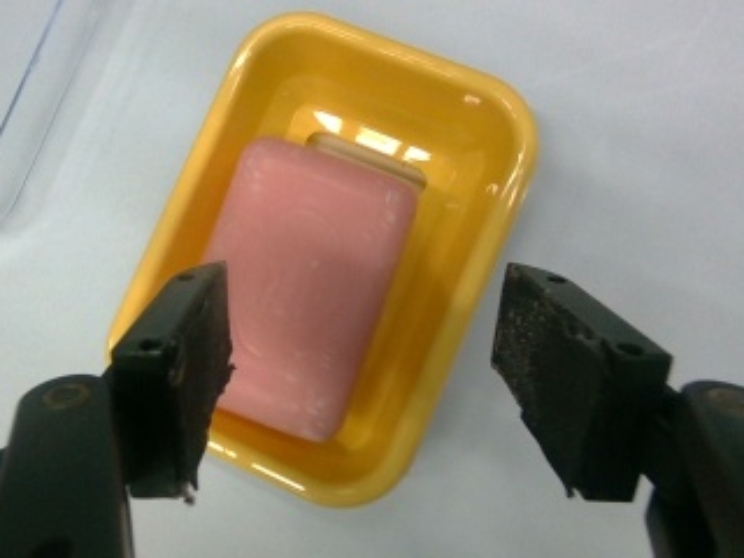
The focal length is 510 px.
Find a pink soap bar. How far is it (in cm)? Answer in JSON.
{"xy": [315, 284], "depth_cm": 13.6}
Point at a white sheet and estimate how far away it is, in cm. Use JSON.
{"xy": [680, 129], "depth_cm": 17.1}
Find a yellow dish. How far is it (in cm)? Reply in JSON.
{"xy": [489, 198], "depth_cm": 14.5}
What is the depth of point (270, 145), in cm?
14.3
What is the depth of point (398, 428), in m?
0.137
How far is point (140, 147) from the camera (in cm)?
18.8
